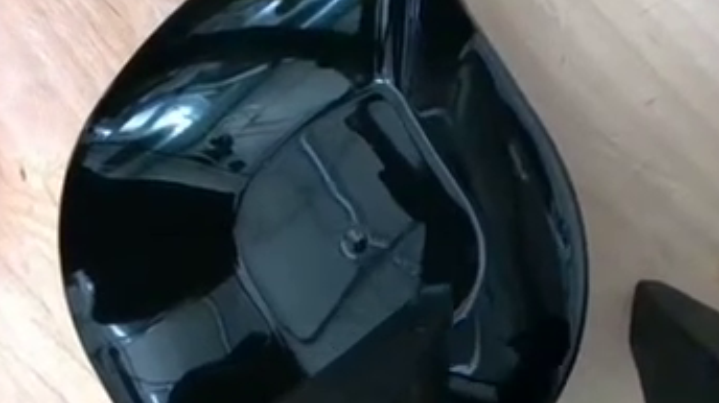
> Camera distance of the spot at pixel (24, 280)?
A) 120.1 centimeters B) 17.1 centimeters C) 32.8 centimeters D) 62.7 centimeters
B) 17.1 centimeters
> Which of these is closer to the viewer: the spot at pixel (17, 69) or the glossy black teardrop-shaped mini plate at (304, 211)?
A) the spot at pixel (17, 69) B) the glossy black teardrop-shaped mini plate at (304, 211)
B) the glossy black teardrop-shaped mini plate at (304, 211)
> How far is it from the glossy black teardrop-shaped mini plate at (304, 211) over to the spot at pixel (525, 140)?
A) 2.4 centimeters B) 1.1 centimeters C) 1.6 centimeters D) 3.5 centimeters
D) 3.5 centimeters
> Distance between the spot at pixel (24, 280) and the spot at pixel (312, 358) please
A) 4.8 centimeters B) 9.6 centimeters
B) 9.6 centimeters
